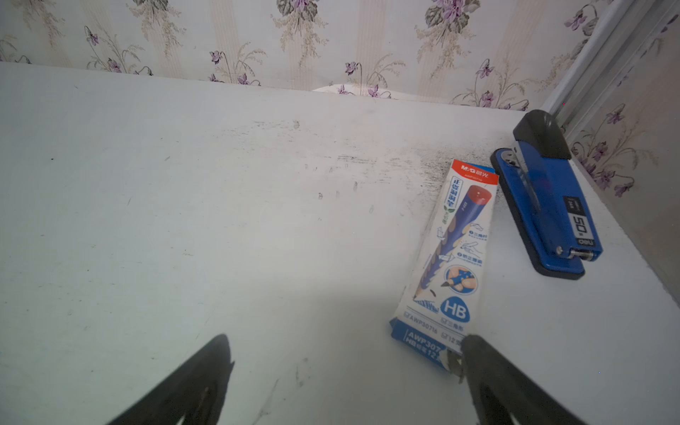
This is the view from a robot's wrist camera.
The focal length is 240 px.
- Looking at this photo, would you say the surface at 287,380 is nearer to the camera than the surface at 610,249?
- Yes.
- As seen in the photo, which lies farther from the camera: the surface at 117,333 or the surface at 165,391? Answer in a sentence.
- The farther one is the surface at 117,333.
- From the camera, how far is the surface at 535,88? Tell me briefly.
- 0.380 m from the camera.
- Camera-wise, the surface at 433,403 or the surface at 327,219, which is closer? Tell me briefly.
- The surface at 433,403, it seems.
